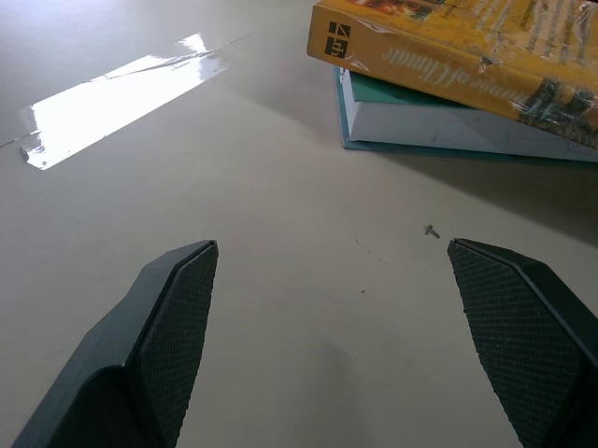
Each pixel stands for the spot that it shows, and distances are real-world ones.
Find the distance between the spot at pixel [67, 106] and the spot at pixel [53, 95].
~0.017 metres

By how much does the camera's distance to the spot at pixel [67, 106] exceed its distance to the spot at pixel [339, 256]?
~0.057 metres

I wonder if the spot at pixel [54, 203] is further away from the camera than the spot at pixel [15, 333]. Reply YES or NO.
YES

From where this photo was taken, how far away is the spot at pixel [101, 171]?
~0.184 metres

